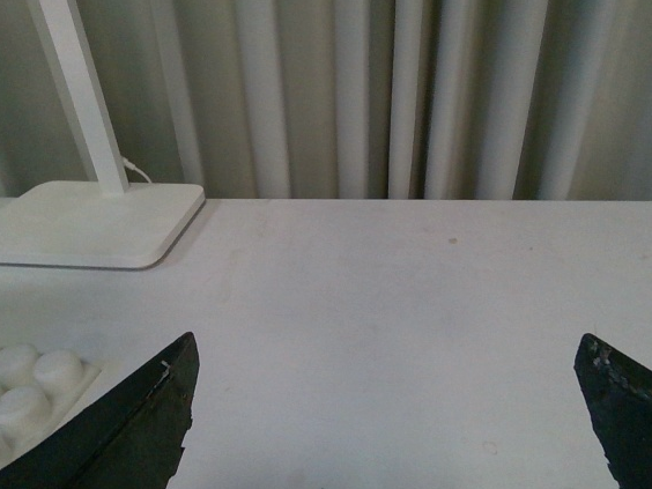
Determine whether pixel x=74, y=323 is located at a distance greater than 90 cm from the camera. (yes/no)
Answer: no
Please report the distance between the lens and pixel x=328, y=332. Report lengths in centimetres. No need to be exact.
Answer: roughly 36 cm
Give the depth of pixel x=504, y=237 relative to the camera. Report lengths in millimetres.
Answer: roughly 475 mm
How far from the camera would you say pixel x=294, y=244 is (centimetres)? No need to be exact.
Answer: roughly 48 cm
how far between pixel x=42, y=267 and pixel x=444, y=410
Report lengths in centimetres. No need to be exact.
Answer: roughly 41 cm
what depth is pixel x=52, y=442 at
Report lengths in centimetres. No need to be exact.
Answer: roughly 7 cm
